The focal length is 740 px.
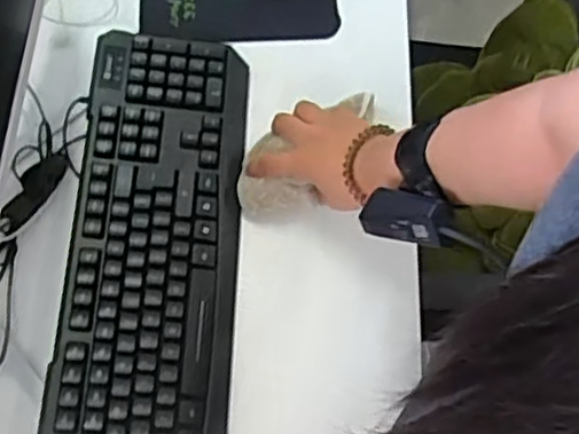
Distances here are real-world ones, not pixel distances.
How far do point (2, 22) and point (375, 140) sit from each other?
0.479 meters

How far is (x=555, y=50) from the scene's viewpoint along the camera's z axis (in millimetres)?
967

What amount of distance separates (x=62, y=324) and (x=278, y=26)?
390 mm

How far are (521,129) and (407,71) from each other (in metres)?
0.415

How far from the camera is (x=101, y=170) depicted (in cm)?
68.3

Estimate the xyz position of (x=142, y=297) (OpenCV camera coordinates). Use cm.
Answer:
(-12.9, 7.0, 64.3)

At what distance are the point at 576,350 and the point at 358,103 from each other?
20.63 inches

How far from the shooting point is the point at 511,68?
97.6 cm

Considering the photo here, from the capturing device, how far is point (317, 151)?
663 millimetres

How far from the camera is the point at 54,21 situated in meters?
0.789

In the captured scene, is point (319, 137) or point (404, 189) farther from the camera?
point (319, 137)

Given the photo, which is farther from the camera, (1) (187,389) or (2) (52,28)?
(2) (52,28)

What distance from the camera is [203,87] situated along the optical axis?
0.738 meters

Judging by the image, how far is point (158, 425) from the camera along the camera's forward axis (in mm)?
602

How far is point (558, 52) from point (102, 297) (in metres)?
0.664

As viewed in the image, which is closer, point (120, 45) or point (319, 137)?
point (319, 137)

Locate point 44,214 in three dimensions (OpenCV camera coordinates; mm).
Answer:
(-236, -2, 707)

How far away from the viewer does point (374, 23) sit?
84.9 cm

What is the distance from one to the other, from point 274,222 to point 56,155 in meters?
0.223

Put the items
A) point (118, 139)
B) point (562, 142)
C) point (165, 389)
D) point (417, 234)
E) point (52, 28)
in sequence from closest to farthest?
1. point (562, 142)
2. point (417, 234)
3. point (165, 389)
4. point (118, 139)
5. point (52, 28)

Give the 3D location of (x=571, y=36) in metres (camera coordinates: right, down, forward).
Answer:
(0.360, -0.231, 0.966)

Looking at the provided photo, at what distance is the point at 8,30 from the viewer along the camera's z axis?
849 millimetres

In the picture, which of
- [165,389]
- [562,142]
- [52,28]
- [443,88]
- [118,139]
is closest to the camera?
[562,142]
